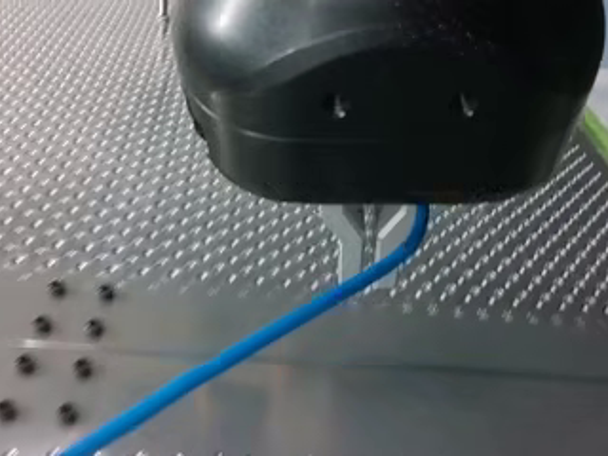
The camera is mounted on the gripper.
Judge whether the point at (33, 304) lies more than 25 inches away from the camera. Answer yes or no. No.
Compute the depth of the point at (475, 396) in camera coordinates. (Unit: inches) Reply in plain English. Approximately 14.2 inches.
what depth is the point at (532, 308) at
(Unit: inches) Reply in plain English. 17.3 inches or so.
